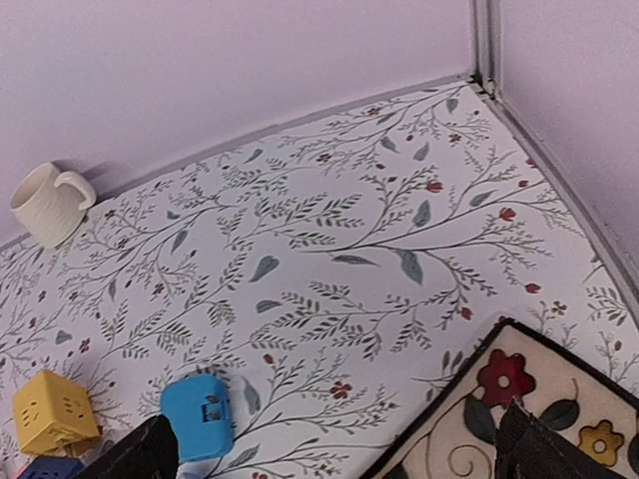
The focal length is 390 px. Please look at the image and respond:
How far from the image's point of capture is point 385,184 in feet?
1.208

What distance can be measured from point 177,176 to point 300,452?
37.0cm

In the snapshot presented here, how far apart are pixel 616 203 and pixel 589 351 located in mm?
158

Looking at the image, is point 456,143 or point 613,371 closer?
point 613,371

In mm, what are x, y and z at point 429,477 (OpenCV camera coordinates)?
(66, 145, 198)

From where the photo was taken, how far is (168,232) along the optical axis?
414mm

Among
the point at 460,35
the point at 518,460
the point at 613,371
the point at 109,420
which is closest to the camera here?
the point at 518,460

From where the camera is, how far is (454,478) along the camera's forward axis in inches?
7.66

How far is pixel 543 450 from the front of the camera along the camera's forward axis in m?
0.067

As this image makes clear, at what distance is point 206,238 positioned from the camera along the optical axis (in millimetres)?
389

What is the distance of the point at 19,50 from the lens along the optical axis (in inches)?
13.51

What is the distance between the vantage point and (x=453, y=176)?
352mm

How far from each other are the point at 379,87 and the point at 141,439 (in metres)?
0.488

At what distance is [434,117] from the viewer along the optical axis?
41.1 centimetres

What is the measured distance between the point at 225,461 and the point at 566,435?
0.772ft

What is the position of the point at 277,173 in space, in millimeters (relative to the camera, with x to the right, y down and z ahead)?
(-46, -73, 421)

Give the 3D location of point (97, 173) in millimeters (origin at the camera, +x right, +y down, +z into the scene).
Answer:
(-329, -98, 504)

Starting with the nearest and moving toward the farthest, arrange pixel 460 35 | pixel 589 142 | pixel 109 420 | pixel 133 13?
pixel 109 420 < pixel 589 142 < pixel 133 13 < pixel 460 35

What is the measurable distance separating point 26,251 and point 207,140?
348mm

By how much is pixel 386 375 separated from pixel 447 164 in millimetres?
215

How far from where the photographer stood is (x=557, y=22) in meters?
0.285

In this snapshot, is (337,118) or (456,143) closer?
(456,143)

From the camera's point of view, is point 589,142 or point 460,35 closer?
point 589,142
